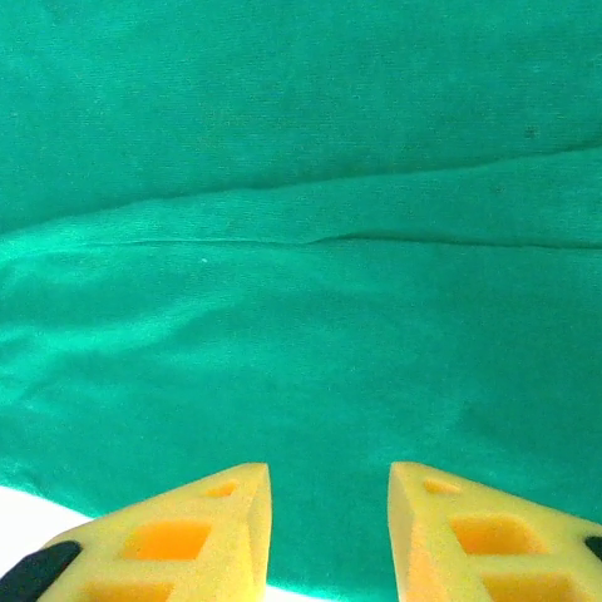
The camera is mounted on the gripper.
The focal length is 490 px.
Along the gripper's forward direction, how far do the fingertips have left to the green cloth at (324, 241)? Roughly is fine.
Still 0.05 m.
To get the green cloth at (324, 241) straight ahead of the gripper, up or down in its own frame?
You'd move up.
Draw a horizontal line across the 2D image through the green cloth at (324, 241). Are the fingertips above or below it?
The fingertips appear below the green cloth at (324, 241) in the 2D image.
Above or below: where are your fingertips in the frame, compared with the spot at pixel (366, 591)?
In the frame, the fingertips are above the spot at pixel (366, 591).
